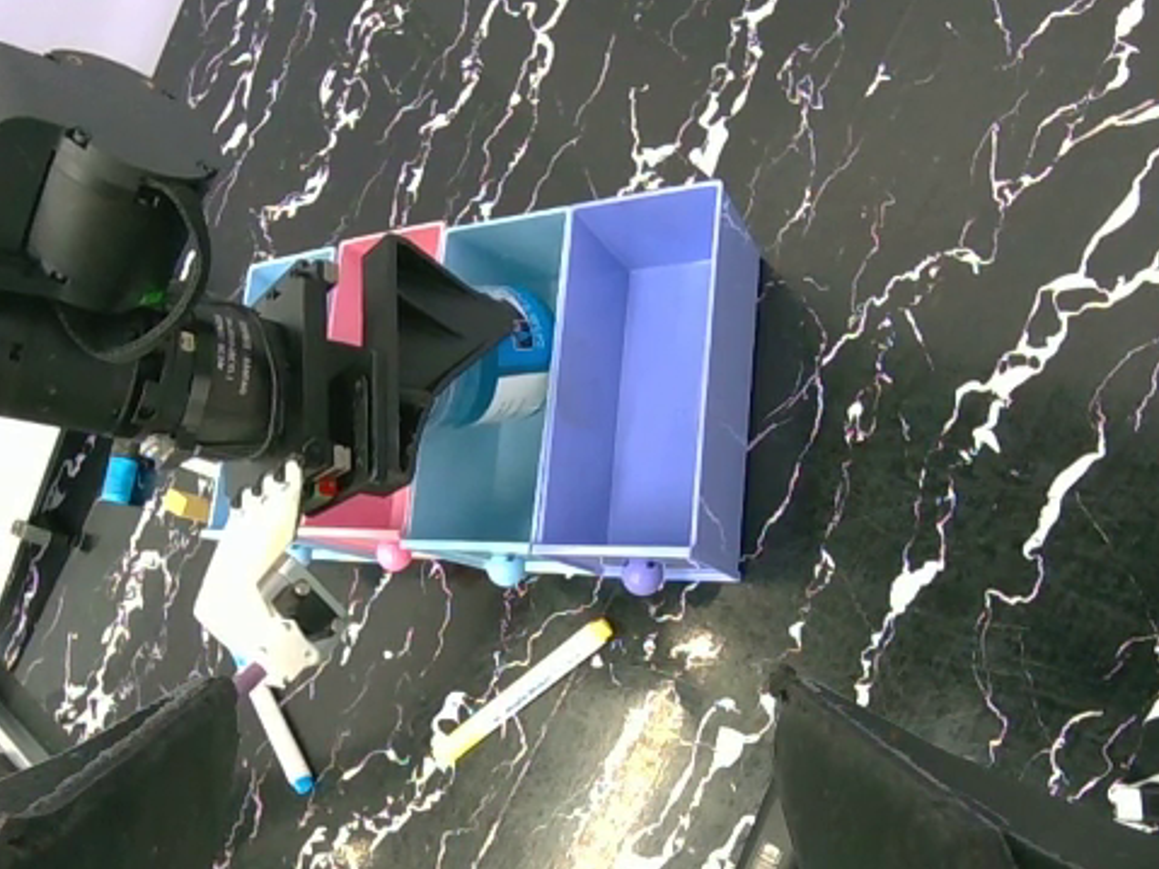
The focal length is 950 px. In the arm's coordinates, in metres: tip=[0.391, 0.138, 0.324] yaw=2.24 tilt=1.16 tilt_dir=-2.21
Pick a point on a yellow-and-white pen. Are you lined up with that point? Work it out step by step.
Yellow-and-white pen: at (581, 647)
Going straight down, the gripper lands at: (875, 752)
Error right in the image ~ -0.138 m
Error up in the image ~ 0.057 m
Image right, in the arm's axes = (cos(yaw), sin(yaw)) = (cos(2.24), sin(2.24)) = (-0.620, 0.784)
Image up, in the arm's axes = (-sin(yaw), cos(yaw)) = (-0.784, -0.620)
Move = error right * image right + error up * image up = -0.138 * (-0.620, 0.784) + 0.057 * (-0.784, -0.620) = (0.041, -0.144) m
Goal = tip + move = (0.391, 0.138) + (0.041, -0.144) = (0.432, -0.006) m
Distance to move = sqrt(0.041**2 + (-0.144)**2) = 0.150 m
Lined up (within 0.02 m)? 0.150 >= 0.02, so no
